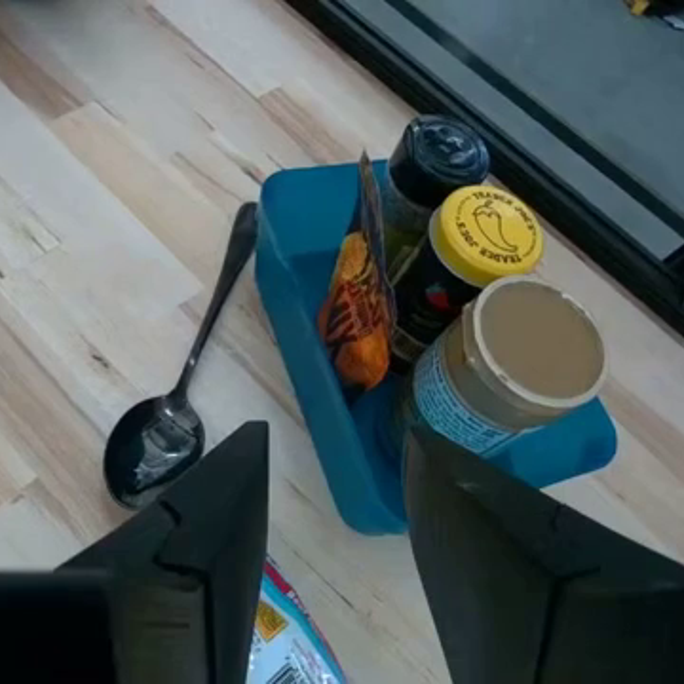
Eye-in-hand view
Prompt: From the camera's view, which side of the gripper, right or left, is opposite the side the black lid is on?
Response: left

Prompt: Is the gripper's horizontal pixel coordinate smaller or larger than the black lid's, when x is measured from the right edge of the camera image?
Response: larger

